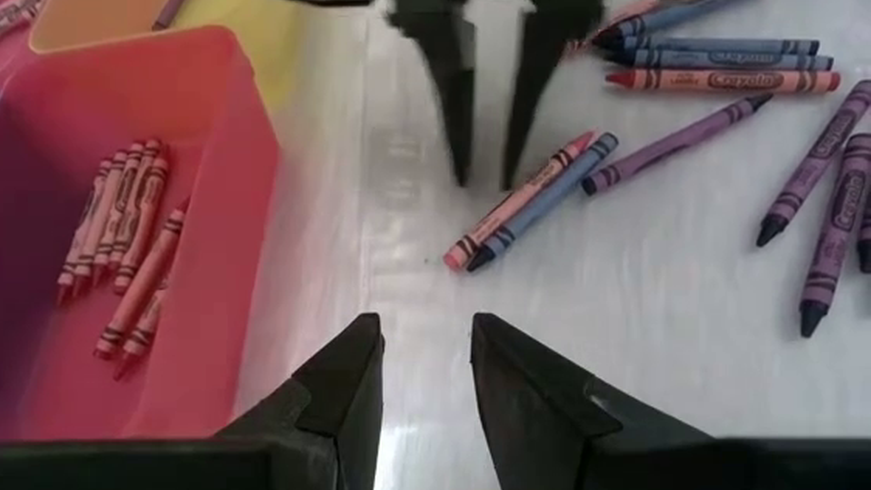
Printed on a clear overhead transparency and flipped over, which side of the pink crayon at (x=459, y=255) would the purple crayon at (x=701, y=131) show up on, right or left? Answer: left
Suppose the purple crayon at (x=701, y=131) is moved to where the pink crayon at (x=459, y=255) now sits. Which way does it go in the image, right or left? Answer: left
